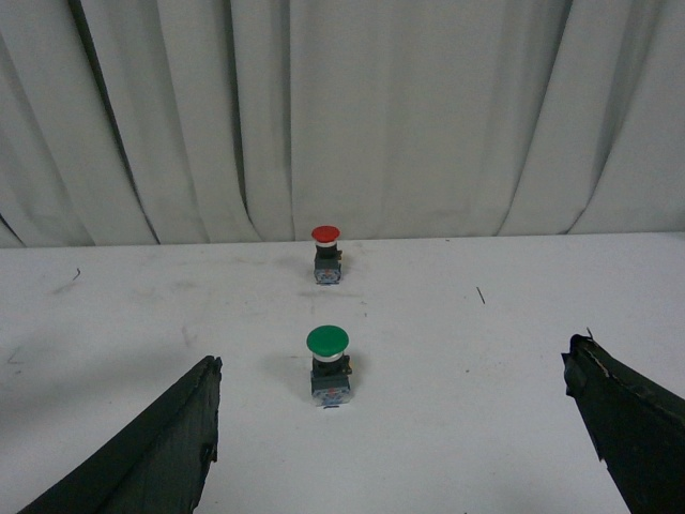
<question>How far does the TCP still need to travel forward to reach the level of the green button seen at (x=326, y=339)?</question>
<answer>21.7 cm</answer>
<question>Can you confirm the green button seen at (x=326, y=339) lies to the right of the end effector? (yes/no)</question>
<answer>no</answer>
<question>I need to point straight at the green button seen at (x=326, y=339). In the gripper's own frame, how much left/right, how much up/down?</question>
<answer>2.3 cm left / 17.9 cm down</answer>
